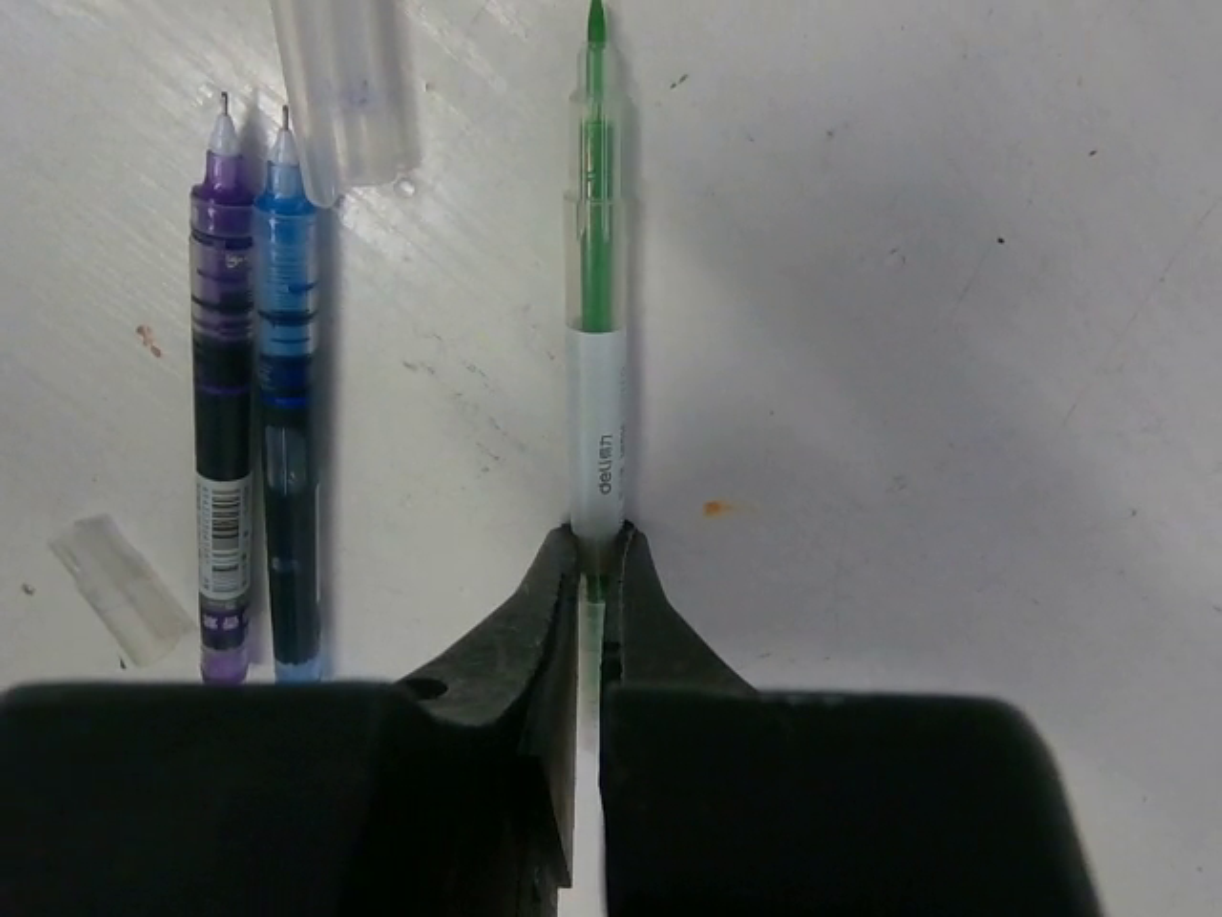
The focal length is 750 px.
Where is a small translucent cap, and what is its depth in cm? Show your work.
Position in the image: (121, 583)
Endpoints: (74, 523), (167, 651)
Apparent size = √((167 - 74)² + (651 - 523)²) = 158 px
Real size ≈ 3.6 cm
Depth = focal length · real size / apparent size = 750 · 3.6 / 158 = 17.1 cm
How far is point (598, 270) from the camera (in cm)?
11.9
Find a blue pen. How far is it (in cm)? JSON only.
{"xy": [283, 402], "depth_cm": 12.9}
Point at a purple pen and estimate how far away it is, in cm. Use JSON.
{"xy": [222, 402], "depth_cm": 12.9}
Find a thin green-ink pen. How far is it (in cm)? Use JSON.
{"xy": [596, 287], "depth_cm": 12.0}
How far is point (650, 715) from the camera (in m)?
0.034
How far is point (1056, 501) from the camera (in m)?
0.140
